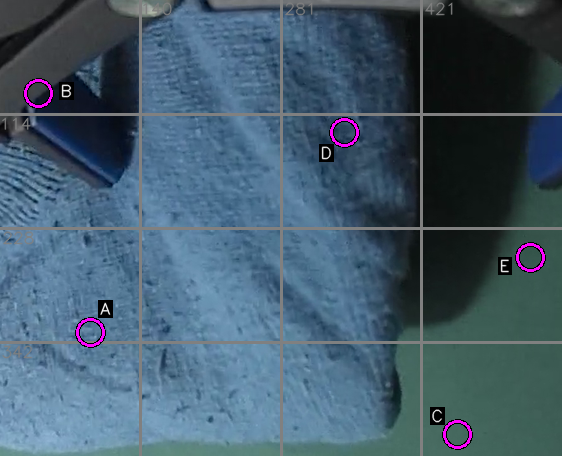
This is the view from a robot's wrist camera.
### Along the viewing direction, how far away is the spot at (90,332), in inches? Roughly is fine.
7

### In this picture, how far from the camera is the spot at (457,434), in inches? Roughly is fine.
10

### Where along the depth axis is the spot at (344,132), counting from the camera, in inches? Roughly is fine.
5

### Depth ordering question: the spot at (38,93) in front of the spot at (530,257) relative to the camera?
Yes.

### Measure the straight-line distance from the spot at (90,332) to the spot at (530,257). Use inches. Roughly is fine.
6

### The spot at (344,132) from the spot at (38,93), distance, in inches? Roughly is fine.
3

